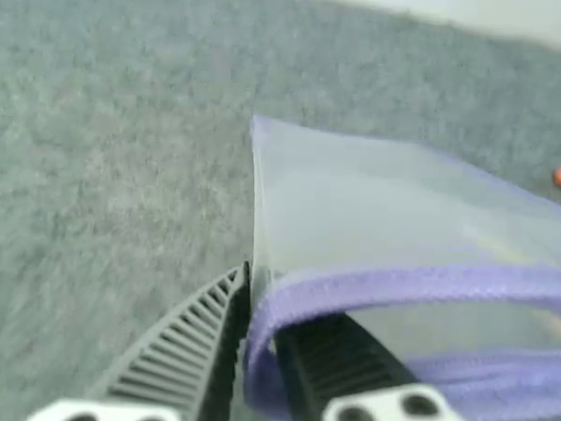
The estimated depth of the surface at [316, 394] from the camera is 8.4 cm.
The distance from the camera to the surface at [216, 86] is 32.0 cm.
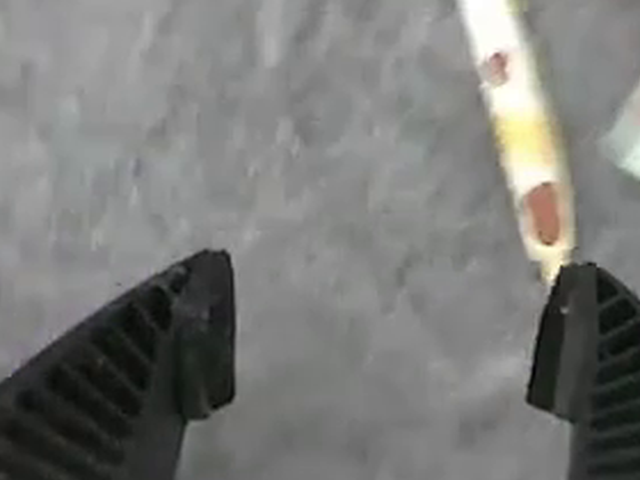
The estimated depth of the surface at [110, 58] from the camera is 22.9 cm.
The distance from the camera to the surface at [469, 85] is 23.4 cm.
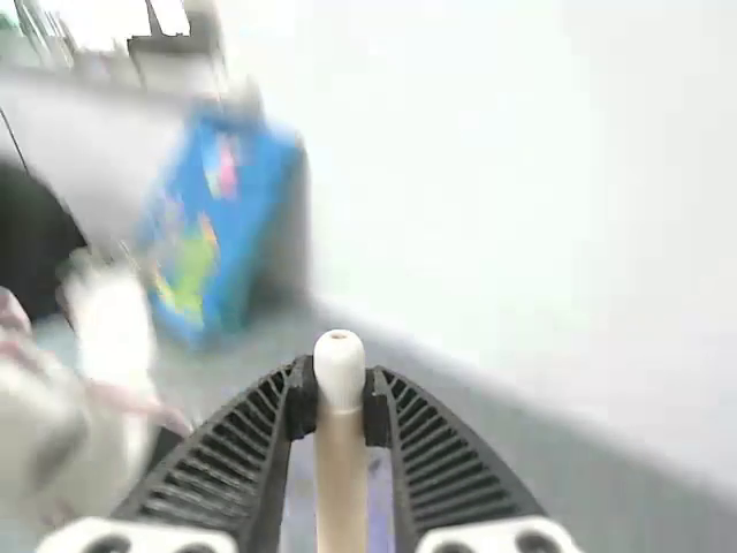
The estimated depth of the surface at [236, 480] from the camera is 8.6 cm.
The distance from the camera to the surface at [283, 323] is 68.4 cm.
